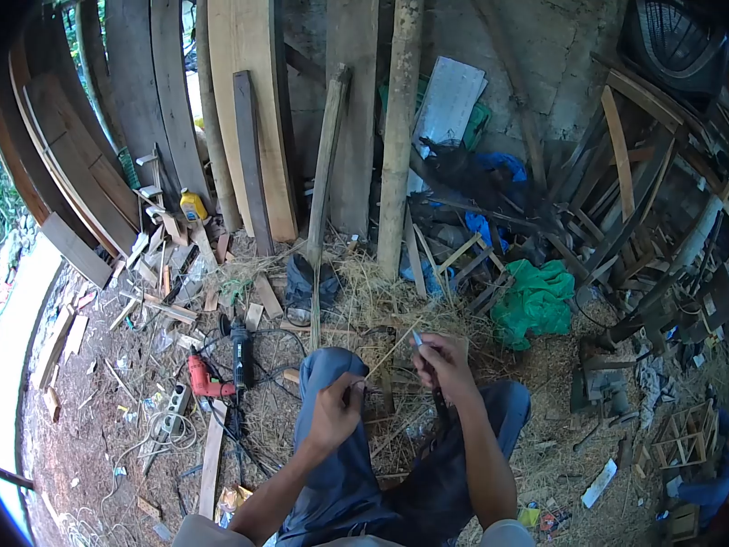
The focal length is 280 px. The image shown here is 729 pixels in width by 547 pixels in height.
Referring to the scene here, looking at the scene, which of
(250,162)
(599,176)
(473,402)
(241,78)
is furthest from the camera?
(599,176)

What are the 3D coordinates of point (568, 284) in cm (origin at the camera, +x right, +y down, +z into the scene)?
(71.7, 3.2, 80.1)

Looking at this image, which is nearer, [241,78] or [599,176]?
[241,78]

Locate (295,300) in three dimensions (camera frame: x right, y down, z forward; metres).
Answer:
(-0.252, 0.098, 1.012)

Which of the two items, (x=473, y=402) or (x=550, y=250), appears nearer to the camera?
(x=473, y=402)

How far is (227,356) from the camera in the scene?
919mm

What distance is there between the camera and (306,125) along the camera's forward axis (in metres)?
1.251

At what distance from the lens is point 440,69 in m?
0.940

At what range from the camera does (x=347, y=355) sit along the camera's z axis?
1.637 ft

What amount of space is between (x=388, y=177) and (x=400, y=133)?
0.475 feet

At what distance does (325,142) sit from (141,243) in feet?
3.743

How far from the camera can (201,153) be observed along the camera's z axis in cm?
120.8

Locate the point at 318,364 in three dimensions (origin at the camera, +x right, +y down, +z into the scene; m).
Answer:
(-0.083, 0.163, 0.484)

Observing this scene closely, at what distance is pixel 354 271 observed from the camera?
3.312 feet

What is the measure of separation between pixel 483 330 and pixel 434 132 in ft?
2.723

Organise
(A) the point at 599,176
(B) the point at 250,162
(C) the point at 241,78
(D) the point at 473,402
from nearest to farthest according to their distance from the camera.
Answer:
(D) the point at 473,402
(C) the point at 241,78
(B) the point at 250,162
(A) the point at 599,176

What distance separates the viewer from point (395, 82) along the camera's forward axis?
65.6cm

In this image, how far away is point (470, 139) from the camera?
117.5cm

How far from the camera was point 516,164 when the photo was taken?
123.8 cm

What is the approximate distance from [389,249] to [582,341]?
84.5 centimetres

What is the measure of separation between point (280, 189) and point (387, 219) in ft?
1.445

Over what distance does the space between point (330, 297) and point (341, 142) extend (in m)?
0.566

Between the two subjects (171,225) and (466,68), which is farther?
(171,225)
